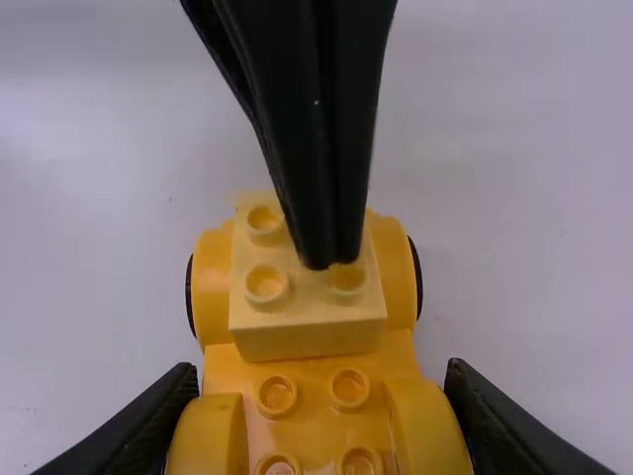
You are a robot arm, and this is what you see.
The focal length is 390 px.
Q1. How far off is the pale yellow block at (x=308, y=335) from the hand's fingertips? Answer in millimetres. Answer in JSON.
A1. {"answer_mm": 20}

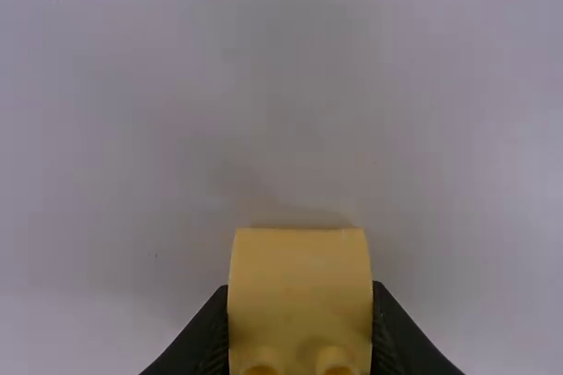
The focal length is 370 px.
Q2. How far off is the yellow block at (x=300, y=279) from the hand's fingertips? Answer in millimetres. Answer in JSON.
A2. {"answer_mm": 20}

